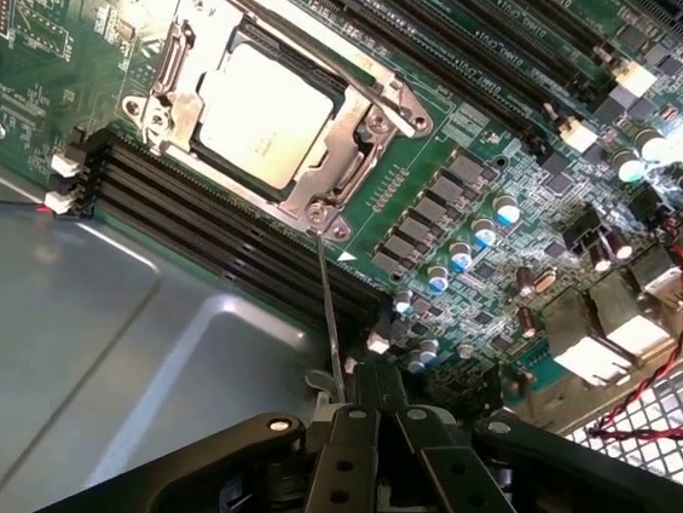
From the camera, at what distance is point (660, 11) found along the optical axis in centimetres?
12.4

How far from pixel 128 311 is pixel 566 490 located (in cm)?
17.1

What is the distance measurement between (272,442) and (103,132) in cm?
14.9

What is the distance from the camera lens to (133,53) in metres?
0.17

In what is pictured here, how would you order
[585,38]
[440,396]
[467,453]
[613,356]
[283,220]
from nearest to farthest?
1. [467,453]
2. [585,38]
3. [613,356]
4. [283,220]
5. [440,396]

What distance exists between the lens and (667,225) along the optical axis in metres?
0.15

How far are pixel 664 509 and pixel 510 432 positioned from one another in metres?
0.03

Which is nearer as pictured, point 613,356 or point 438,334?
point 613,356

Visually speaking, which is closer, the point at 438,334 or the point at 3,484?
the point at 3,484

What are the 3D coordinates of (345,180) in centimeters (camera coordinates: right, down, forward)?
(0.1, -2.8, 17.7)

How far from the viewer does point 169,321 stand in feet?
0.67

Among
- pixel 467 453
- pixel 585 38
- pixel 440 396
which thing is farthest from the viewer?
pixel 440 396

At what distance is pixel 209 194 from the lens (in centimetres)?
19.6

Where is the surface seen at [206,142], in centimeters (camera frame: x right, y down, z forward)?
(-5.0, -4.2, 17.5)

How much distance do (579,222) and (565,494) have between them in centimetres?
11.0

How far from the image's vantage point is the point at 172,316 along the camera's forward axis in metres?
0.21

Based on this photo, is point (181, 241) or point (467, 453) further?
point (181, 241)

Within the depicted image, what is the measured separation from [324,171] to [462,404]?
0.15 m

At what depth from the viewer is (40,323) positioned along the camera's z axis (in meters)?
0.17

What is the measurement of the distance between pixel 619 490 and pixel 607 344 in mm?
103

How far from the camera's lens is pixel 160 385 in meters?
0.18

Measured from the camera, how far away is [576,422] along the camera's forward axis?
188 mm

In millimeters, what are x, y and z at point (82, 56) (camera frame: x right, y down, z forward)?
(-96, -74, 173)
